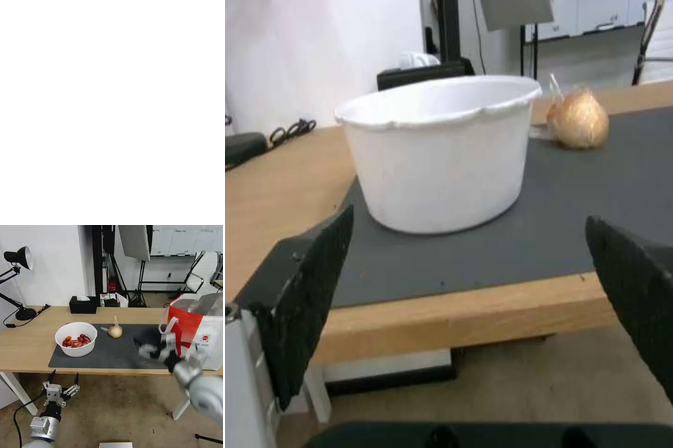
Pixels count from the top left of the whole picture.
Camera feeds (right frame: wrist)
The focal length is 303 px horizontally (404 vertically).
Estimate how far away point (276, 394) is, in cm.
7.9
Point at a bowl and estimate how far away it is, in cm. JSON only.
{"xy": [439, 149], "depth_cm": 25.6}
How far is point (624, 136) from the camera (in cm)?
47.6
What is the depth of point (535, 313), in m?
0.22
